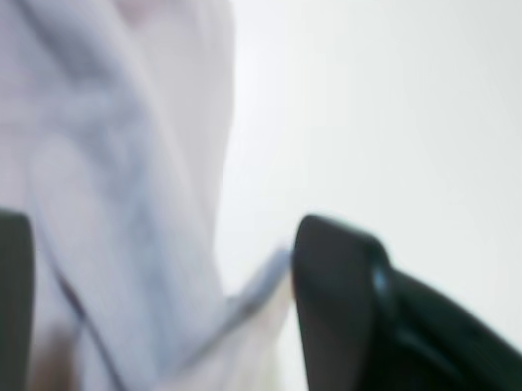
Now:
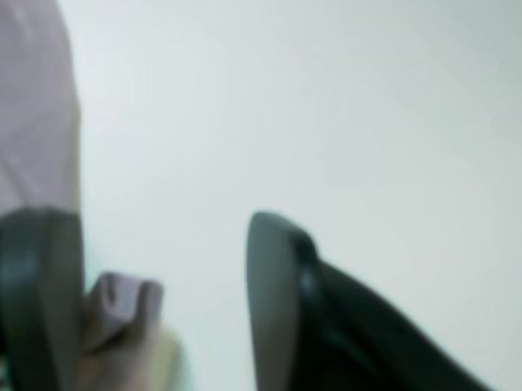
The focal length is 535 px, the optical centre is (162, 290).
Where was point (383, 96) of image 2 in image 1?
[507, 137]
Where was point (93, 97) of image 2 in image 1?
[248, 94]
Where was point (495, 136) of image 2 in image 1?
out of view
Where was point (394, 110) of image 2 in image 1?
[515, 151]
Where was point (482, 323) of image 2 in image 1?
out of view
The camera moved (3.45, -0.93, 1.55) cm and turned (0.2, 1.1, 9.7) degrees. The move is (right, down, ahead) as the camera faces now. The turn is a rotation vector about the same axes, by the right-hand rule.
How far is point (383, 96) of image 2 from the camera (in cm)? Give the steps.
In image 1: (507, 137)
Lens distortion: small
With the camera's turn undone = (507, 137) rotated by (-0.2, -1.1, -9.7) degrees = (462, 86)
Parallax in x = 462 - 383 = 79 px
Pixels from centre = 462 - 162 = 300 px
Depth = (focal length × move right - pixels from centre × move ahead) / parallax = (535 × 3.45 - 300 × 1.55) / 79 = (1845.75 - 465) / 79 = 1380.75 / 79 = 17.5 cm
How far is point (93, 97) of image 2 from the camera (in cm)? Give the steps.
In image 1: (248, 94)
Lens distortion: small
With the camera's turn undone = (248, 94) rotated by (-0.2, -1.1, -9.7) degrees = (204, 86)
Parallax in x = 204 - 93 = 111 px
Pixels from centre = 204 - 162 = 42 px
Depth = (focal length × move right - pixels from centre × move ahead) / parallax = (535 × 3.45 - 42 × 1.55) / 111 = (1845.75 - 65.1) / 111 = 1780.65 / 111 = 16.0 cm
